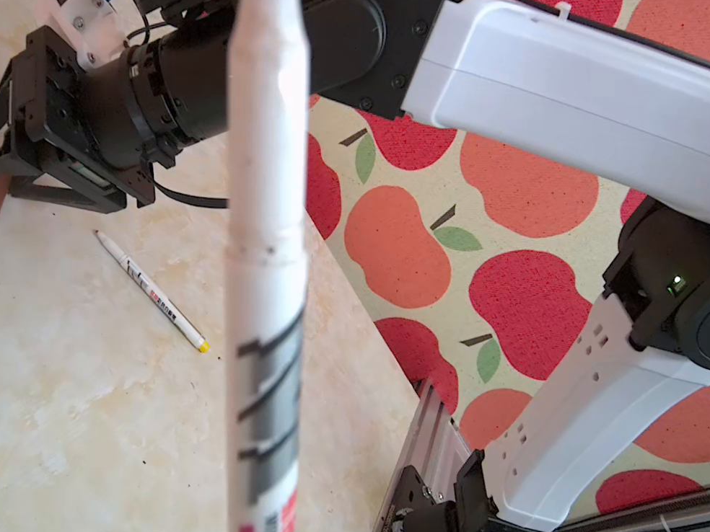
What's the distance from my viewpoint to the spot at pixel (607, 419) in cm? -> 37.0 cm.
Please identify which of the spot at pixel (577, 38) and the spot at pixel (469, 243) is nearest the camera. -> The spot at pixel (577, 38).
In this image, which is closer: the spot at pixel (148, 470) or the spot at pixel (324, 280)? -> The spot at pixel (148, 470).
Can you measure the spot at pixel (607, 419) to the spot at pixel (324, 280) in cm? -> 38.1 cm.
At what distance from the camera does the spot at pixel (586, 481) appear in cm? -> 40.9 cm.
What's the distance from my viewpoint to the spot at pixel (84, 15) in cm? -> 29.4 cm.
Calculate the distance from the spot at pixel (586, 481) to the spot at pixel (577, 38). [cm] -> 30.7 cm.
